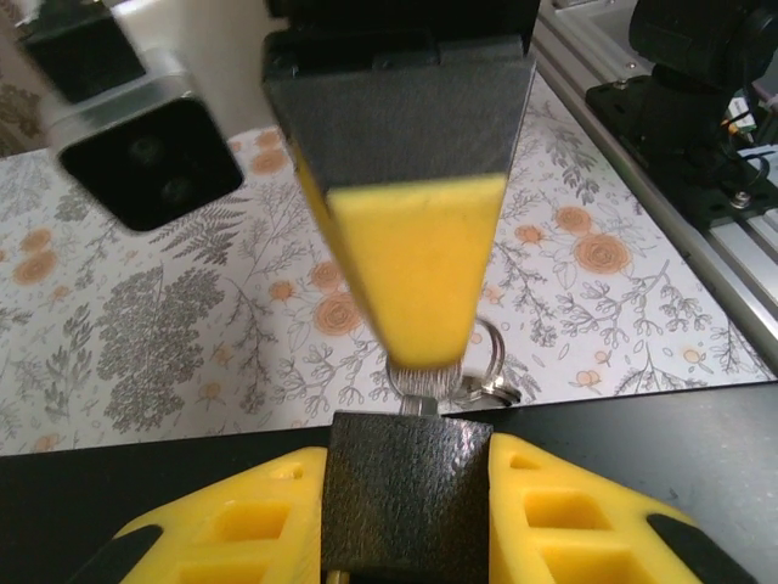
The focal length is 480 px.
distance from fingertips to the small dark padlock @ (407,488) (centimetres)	1.1
